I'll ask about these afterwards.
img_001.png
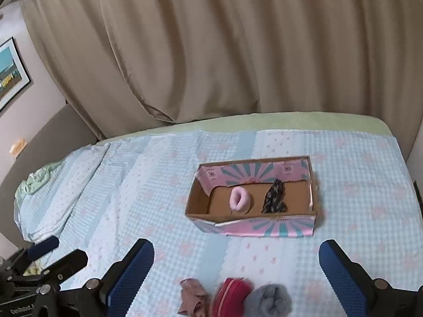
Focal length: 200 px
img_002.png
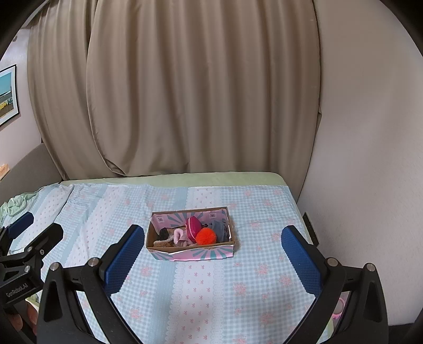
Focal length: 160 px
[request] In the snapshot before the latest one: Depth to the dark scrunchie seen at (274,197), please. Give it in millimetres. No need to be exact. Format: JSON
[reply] {"estimate_mm": 497}
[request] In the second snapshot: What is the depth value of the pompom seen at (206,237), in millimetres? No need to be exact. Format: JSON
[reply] {"estimate_mm": 525}
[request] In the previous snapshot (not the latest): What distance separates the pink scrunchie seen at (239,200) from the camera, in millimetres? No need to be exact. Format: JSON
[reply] {"estimate_mm": 525}
